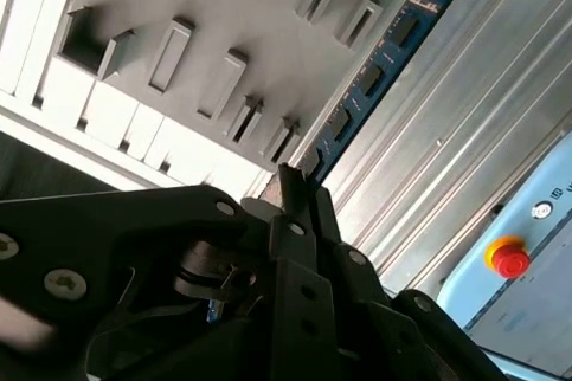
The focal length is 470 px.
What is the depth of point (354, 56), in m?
0.370
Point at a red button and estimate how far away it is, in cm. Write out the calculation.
Location: (509, 258)
Edge pixels: (501, 248), (521, 275)
Size in the image = √((521 - 501)² + (275 - 248)²) = 34 px
Real size ≈ 3.0 cm
Distance from the camera = focal length · real size / size in the image = 470 · 3.0 / 34 = 41.5 cm
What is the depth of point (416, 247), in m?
0.467
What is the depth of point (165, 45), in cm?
35.5
